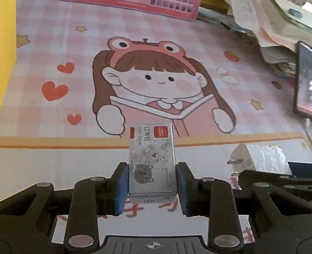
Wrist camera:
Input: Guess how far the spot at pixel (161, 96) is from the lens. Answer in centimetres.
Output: about 34.6 centimetres
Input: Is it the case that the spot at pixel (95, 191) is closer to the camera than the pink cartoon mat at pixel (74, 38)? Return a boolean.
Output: true
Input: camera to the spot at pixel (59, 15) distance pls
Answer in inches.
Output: about 15.9 inches
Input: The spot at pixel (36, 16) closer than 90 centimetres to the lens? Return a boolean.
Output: true
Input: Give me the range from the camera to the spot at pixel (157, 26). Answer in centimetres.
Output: about 47.5 centimetres
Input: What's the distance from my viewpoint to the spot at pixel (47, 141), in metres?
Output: about 0.247 metres
